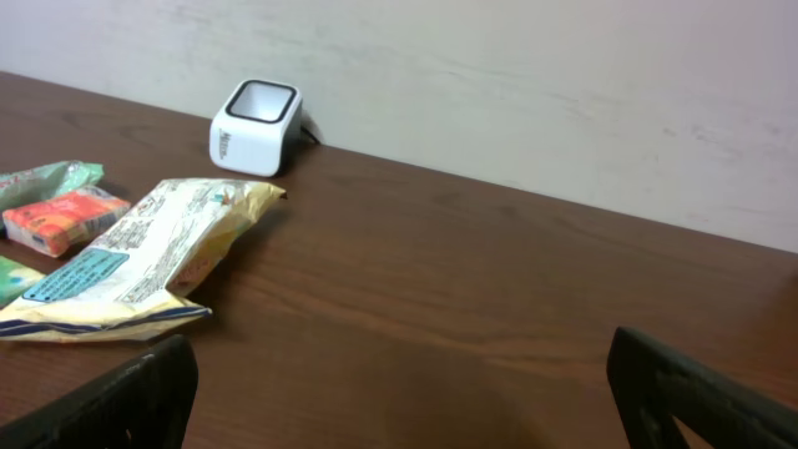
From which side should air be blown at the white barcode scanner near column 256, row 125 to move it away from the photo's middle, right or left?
Right.
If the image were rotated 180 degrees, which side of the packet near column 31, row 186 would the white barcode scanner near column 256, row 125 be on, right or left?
Left.
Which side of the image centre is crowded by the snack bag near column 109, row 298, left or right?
Left.
